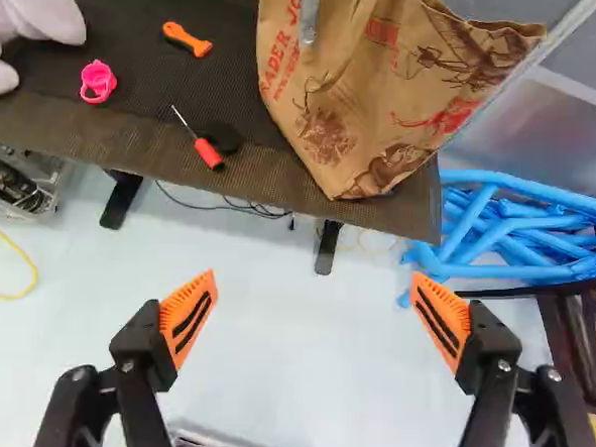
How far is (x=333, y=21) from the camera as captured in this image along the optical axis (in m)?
0.314

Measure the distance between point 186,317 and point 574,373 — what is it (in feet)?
3.568

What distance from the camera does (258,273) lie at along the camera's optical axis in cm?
102.1

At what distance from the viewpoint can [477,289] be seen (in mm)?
1118

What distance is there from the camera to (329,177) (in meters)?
0.427

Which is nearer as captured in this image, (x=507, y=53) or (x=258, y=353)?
(x=507, y=53)

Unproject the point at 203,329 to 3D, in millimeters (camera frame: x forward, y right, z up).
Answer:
(921, -354, -398)

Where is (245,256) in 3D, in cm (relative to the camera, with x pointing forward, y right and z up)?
(103.9, -22.1, -14.2)

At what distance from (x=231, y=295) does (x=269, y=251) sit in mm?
231

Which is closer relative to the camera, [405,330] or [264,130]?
[264,130]

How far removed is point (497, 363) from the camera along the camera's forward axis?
3.90 inches

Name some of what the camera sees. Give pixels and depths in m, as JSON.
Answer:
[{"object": "red-handled screwdriver", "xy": [209, 154], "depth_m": 0.434}, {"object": "paper bag", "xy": [335, 108], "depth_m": 0.386}]

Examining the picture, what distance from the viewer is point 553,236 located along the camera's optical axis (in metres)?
1.061

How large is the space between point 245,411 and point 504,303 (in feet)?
4.200

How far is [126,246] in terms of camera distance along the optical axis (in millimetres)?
992

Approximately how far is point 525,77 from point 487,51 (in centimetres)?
87.9

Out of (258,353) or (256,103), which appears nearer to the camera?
(256,103)

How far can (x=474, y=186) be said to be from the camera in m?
1.145
